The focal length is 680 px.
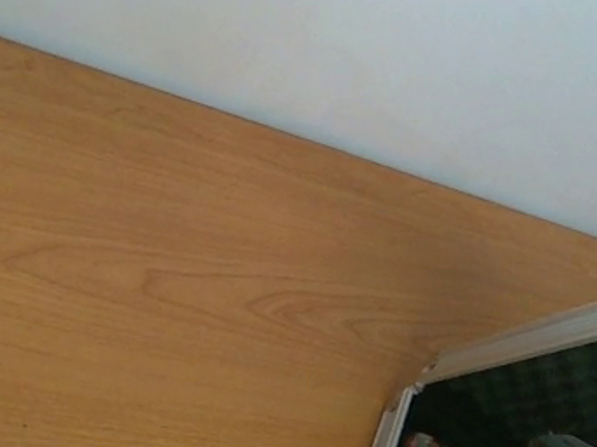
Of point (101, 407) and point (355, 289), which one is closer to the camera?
point (101, 407)

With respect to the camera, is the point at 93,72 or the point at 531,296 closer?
the point at 93,72

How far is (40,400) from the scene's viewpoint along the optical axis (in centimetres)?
43.6

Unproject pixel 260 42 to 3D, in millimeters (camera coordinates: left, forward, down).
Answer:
(34, 594, -157)

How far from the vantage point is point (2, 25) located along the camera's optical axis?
21.90 inches

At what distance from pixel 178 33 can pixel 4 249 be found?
0.237 m

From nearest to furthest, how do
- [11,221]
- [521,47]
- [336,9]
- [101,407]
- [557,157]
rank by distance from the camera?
[101,407] → [11,221] → [336,9] → [521,47] → [557,157]

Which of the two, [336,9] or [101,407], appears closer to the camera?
[101,407]

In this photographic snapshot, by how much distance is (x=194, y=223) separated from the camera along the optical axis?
22.70 inches

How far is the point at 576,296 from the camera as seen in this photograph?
81.4cm

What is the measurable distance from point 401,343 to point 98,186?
0.305 m

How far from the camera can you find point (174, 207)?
1.885ft

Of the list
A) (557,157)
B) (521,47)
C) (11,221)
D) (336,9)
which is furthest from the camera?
(557,157)

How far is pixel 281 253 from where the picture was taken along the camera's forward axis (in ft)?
2.011

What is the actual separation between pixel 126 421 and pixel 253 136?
313 millimetres

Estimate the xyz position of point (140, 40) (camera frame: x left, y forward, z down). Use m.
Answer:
(0.138, 0.583, -0.160)

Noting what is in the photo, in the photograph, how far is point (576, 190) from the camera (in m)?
0.812

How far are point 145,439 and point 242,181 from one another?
25.9 centimetres

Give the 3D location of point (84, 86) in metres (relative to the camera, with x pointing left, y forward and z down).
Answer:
(0.190, 0.588, -0.123)

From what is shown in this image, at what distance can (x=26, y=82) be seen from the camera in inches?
21.89

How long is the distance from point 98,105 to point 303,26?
190mm

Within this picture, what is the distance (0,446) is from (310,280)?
11.83 inches

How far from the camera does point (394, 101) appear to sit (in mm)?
669
